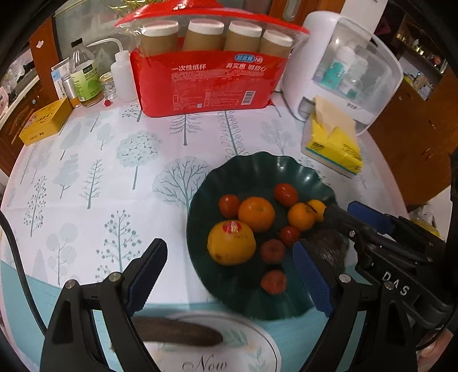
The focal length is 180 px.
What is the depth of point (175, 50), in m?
0.189
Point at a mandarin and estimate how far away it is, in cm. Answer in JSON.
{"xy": [300, 216], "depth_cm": 21.9}
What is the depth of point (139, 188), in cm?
24.0
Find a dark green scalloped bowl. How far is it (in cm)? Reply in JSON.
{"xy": [243, 171], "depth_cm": 26.0}
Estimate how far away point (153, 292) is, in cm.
18.0
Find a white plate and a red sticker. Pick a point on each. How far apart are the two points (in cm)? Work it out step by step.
White plate: at (252, 337), depth: about 17.0 cm
Red sticker: at (232, 227), depth: about 18.3 cm
Difference across the image: about 15.4 cm
Depth difference = 18.3 - 17.0 = 1.3 cm
Straight-line distance = sqrt(difference across the image^2 + depth difference^2) = sqrt(15.4^2 + 1.3^2) = 15.5 cm
